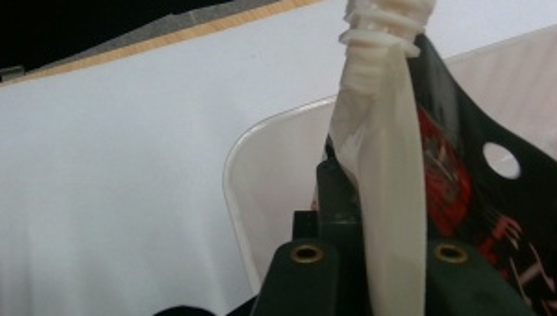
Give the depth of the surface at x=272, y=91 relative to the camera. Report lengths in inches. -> That's 11.2 in.
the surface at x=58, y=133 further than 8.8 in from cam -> Yes.
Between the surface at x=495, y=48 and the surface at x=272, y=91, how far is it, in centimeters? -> My estimate is 15.7 cm.
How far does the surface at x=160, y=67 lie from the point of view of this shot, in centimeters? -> 31.3 cm, roughly.
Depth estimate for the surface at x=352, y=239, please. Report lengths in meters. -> I'd say 0.079 m.
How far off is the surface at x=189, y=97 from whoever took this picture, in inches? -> I'd estimate 11.5 in.
